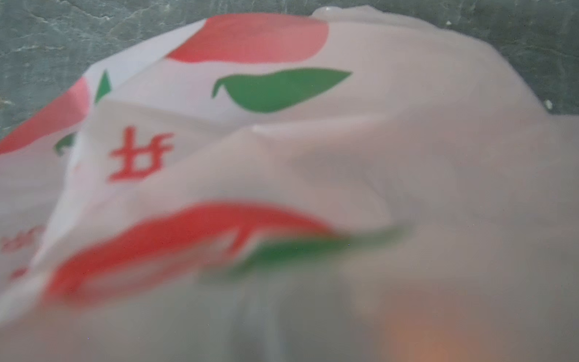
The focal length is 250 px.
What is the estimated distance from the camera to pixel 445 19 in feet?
0.603

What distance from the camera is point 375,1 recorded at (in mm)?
188

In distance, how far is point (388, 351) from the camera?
75mm

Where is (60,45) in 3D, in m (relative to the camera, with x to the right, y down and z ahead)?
(-0.209, -0.117, 0.202)

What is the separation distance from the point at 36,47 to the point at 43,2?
0.043 meters

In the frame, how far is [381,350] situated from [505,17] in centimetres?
21.9

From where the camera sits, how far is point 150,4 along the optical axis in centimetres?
19.9

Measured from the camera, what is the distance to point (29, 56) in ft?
0.666

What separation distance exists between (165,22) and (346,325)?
24.0 cm

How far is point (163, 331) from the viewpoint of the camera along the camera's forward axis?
0.073m

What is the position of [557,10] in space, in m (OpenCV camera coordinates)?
(0.176, -0.106, 0.180)

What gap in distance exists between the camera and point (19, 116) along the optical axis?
19.8 centimetres

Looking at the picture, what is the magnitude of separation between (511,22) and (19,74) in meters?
0.401

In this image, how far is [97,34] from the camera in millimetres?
200

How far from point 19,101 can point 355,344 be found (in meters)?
0.315

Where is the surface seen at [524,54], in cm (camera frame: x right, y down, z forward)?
(15.5, -7.9, 17.9)

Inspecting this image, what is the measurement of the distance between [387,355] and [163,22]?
0.826 feet

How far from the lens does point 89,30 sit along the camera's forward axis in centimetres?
20.1
